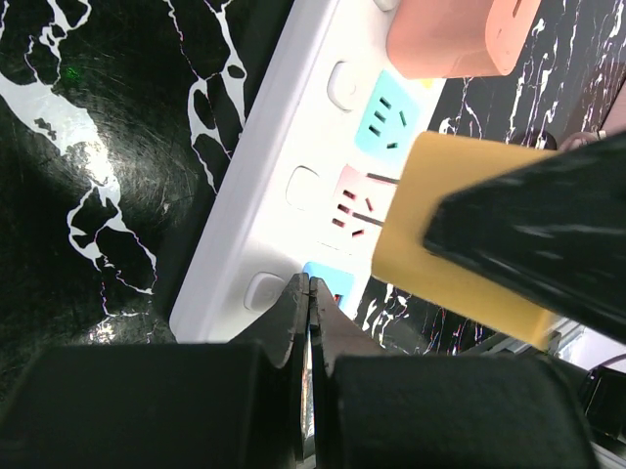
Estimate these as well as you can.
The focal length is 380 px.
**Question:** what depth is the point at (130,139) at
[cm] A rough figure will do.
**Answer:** roughly 13 cm

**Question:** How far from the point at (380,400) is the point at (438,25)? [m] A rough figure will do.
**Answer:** roughly 0.14 m

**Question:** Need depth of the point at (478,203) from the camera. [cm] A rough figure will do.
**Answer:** roughly 8 cm

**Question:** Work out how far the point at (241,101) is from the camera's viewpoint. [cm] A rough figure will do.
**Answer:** roughly 15 cm

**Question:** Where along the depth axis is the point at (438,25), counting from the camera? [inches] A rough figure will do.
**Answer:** roughly 5 in

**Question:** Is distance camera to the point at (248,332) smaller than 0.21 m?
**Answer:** yes

